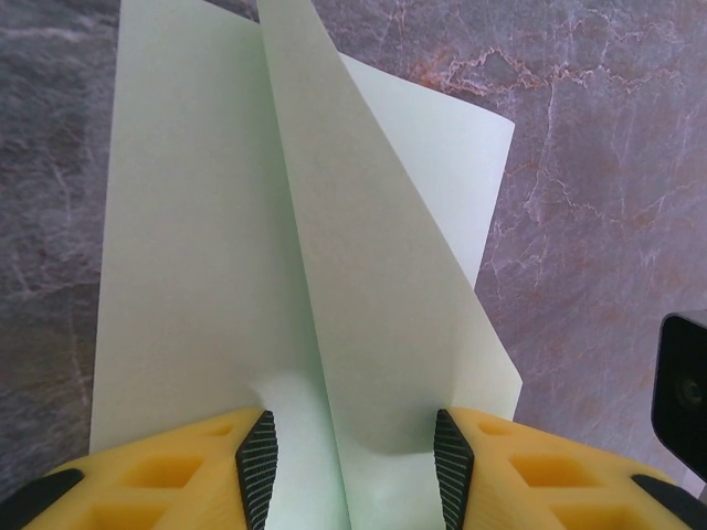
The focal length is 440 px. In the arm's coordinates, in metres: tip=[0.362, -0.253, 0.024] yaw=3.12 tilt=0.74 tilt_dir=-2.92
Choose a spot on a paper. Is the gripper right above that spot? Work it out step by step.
Paper: pixel (199, 242)
Going straight down, the gripper lands at: (334, 413)
Error right in the image ≈ -0.024 m
Error up in the image ≈ 0.042 m
Image right, in the arm's axes = (cos(yaw), sin(yaw)) = (cos(3.12), sin(3.12)) = (-1.000, 0.022)
Image up, in the arm's axes = (-sin(yaw), cos(yaw)) = (-0.022, -1.000)
Move = error right * image right + error up * image up = -0.024 * (-1.000, 0.022) + 0.042 * (-0.022, -1.000) = (0.023, -0.043) m
Goal = tip + move = (0.362, -0.253) + (0.023, -0.043) = (0.385, -0.296) m
Distance to move = sqrt(0.023^2 + (-0.043)^2) = 0.049 m
Lined up (within 0.02 m)? 0.049 >= 0.02, so no
